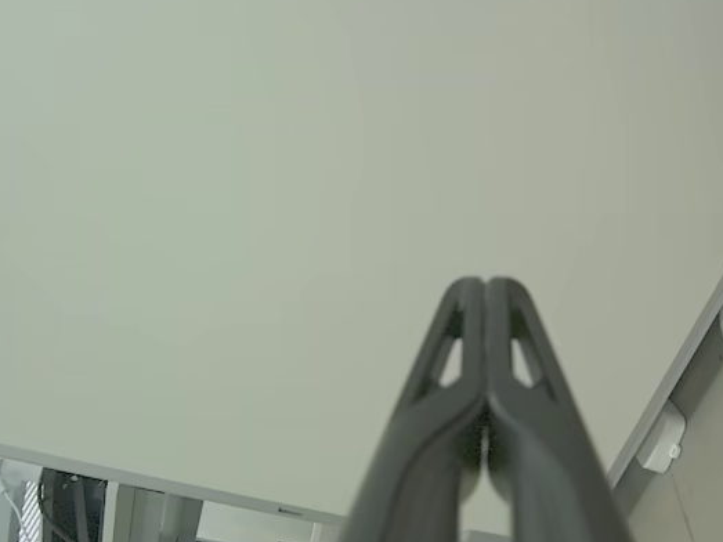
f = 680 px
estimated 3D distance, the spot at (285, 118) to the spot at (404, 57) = 14.0 cm
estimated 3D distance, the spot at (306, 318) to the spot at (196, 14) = 35.9 cm
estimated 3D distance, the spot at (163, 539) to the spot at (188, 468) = 46.2 cm
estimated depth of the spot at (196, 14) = 68.8 cm
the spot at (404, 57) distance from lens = 68.4 cm
